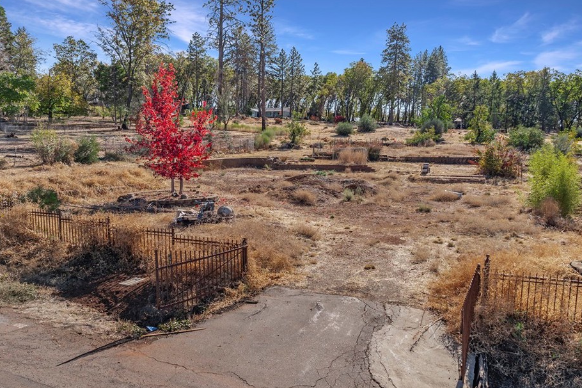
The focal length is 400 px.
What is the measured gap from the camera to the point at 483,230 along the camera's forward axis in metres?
12.2

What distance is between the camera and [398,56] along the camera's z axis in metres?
62.3

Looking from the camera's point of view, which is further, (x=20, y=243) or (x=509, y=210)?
(x=509, y=210)

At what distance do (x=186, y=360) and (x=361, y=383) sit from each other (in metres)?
2.50

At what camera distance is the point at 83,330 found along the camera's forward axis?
672cm

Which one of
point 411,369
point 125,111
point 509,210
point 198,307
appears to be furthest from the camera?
point 125,111

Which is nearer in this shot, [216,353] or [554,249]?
[216,353]

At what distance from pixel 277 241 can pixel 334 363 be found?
16.2 feet

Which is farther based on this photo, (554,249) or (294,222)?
(294,222)

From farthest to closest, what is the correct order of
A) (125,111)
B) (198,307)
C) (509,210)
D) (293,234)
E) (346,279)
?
(125,111) → (509,210) → (293,234) → (346,279) → (198,307)

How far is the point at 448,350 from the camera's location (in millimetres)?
6012

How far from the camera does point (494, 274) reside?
6914 mm

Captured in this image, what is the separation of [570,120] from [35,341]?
78.3 m

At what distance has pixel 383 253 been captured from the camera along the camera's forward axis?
10.4 meters

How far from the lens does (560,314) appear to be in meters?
6.12

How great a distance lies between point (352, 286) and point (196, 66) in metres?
53.3

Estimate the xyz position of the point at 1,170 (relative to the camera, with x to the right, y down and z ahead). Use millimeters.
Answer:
(-13673, -1107, 18773)

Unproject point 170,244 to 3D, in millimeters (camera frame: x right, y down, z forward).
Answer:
(-2857, 1188, 9405)

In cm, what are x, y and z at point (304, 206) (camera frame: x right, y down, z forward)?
(55, 52, 1650)

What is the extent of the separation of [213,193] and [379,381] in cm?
1368

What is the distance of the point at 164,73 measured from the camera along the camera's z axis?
47.7 ft

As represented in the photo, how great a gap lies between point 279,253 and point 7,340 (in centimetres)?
543

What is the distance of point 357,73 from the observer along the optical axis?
67.2 meters
